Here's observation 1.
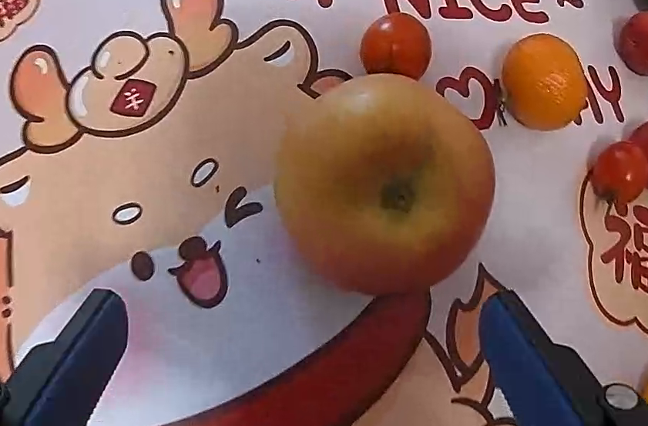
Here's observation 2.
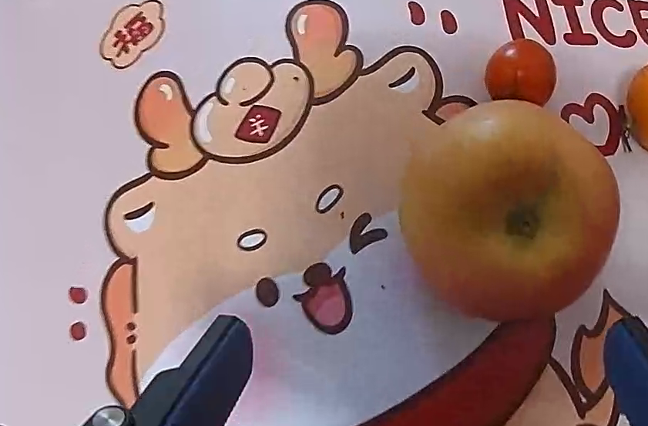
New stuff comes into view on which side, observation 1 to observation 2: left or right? Left
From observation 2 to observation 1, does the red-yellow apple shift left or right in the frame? Left
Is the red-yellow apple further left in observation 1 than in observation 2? Yes
